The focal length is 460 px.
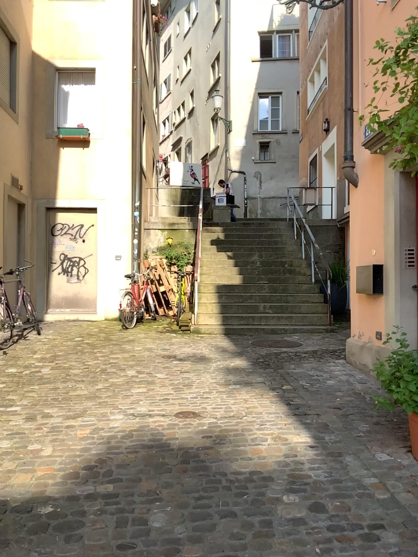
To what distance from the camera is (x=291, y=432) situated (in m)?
3.19

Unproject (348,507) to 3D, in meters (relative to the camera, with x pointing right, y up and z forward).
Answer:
(0.68, -1.13, 2.28)

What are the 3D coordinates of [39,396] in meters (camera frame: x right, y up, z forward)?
(-1.50, -1.05, 4.08)

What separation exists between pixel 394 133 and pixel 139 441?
2.55 m

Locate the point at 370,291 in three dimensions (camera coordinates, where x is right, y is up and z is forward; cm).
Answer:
(161, -15, 466)

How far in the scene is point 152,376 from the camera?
4.66 metres

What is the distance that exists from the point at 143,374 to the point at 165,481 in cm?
223

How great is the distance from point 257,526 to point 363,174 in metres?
3.61

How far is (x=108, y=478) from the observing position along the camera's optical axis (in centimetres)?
260

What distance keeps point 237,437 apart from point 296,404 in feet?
2.64

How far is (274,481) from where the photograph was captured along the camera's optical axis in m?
2.54

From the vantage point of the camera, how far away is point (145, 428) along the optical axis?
333 cm

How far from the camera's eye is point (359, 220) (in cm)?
486

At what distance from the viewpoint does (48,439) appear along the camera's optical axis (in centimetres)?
315

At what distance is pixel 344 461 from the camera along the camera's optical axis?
9.06ft

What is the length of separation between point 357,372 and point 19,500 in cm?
334

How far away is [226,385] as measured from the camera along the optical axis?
14.2 feet
